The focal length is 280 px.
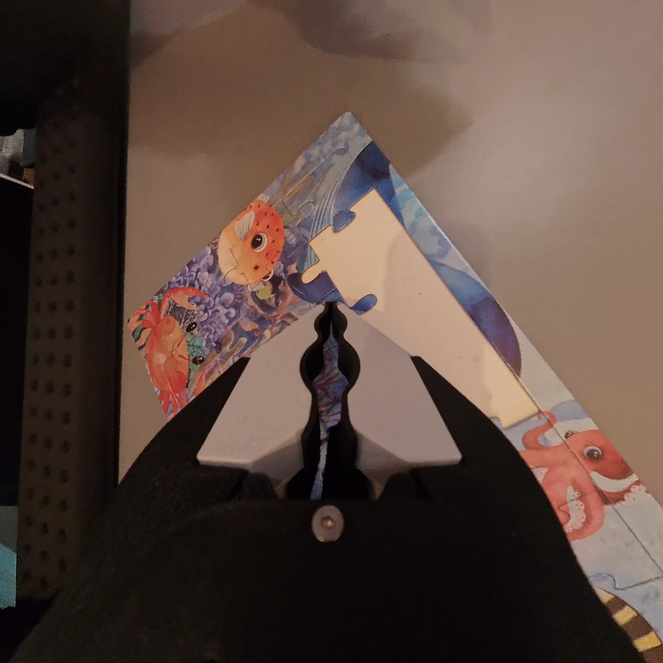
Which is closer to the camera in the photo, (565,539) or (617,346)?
(565,539)

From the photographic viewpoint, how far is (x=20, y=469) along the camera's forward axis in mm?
231

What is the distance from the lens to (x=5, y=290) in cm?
23.4

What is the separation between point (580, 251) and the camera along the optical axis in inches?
4.69

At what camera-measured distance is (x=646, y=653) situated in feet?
0.346

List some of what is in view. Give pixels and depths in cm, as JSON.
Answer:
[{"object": "puzzle", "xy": [251, 287], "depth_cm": 18.0}]

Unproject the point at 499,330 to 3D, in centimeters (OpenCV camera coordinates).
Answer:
(7.8, 0.0, 12.9)

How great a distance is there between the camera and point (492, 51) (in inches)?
5.28

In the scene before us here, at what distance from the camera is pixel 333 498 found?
15.3 cm

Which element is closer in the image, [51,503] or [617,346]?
[617,346]

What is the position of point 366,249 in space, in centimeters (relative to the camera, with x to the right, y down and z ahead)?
(2.0, -4.5, 15.4)

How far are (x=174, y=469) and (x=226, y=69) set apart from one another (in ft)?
0.837

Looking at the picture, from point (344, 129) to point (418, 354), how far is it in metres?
0.135

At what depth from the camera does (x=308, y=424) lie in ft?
0.236

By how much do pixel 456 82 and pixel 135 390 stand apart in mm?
285

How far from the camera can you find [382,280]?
15.0 centimetres

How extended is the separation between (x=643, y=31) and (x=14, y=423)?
1.505ft

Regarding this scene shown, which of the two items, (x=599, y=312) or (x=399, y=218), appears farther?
(x=399, y=218)
